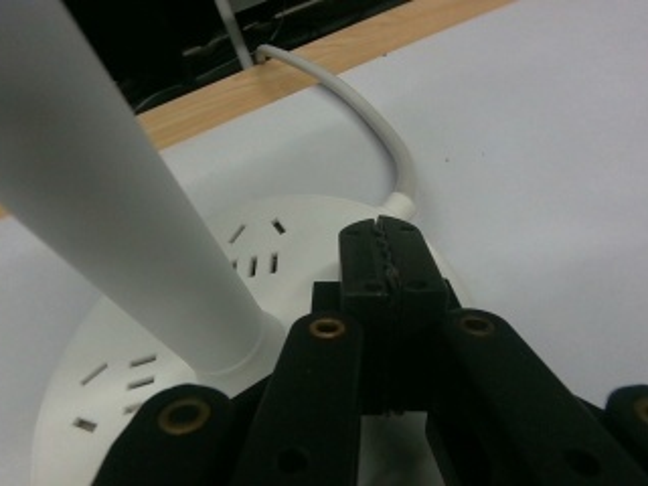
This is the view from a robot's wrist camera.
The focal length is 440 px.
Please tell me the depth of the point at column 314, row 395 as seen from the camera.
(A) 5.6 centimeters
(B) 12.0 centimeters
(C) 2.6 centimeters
A
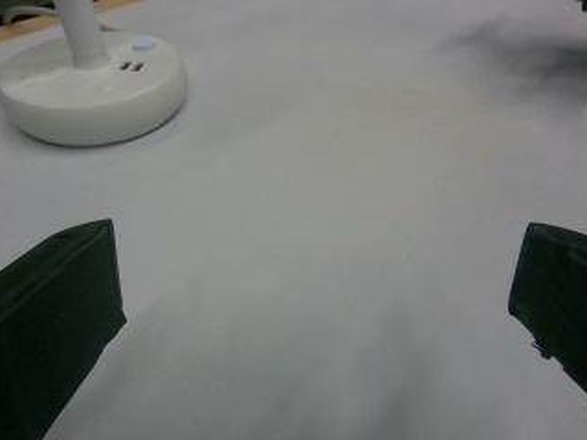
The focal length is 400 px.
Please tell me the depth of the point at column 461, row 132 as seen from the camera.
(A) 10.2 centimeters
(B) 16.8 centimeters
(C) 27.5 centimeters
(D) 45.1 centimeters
C
